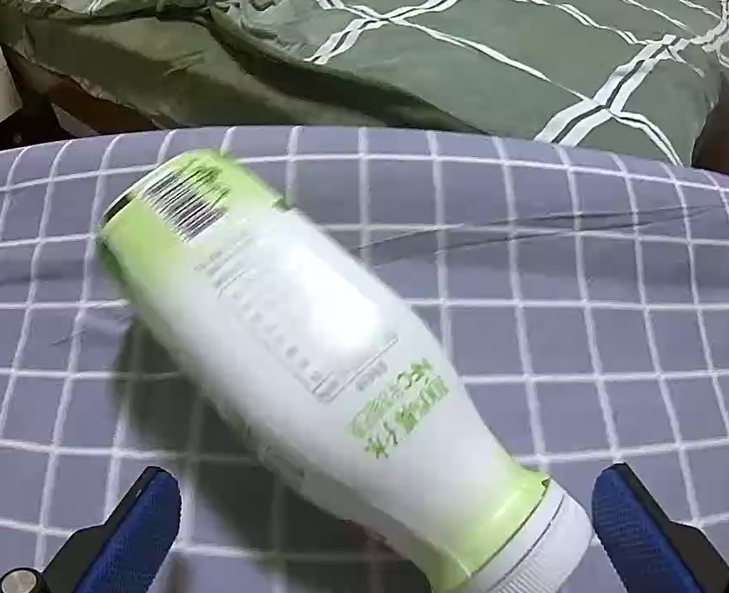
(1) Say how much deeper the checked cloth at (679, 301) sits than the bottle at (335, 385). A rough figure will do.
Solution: about 67 mm
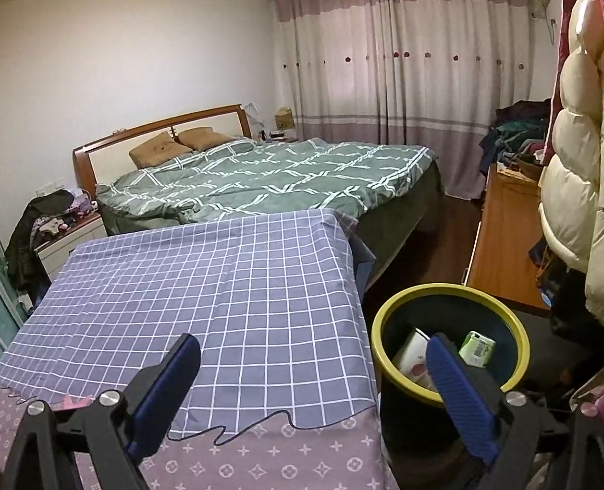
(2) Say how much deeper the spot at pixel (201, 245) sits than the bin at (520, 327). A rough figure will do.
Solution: about 230 mm
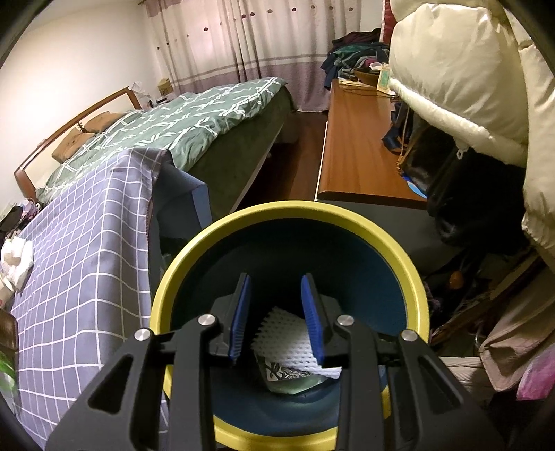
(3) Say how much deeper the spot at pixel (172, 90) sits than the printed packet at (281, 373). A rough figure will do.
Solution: about 2218 mm
